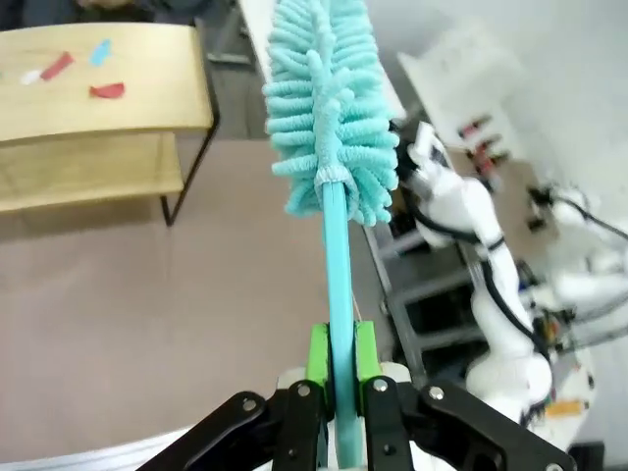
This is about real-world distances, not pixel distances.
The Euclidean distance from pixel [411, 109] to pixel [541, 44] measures 3.9 ft.
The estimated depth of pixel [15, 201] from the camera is 1.3 ft.
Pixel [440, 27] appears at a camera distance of 5.9 ft.
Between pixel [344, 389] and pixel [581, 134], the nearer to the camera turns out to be pixel [344, 389].
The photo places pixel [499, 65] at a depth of 4.8 ft.
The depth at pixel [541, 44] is 6.2 ft.
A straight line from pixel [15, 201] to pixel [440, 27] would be 7.3 ft long.
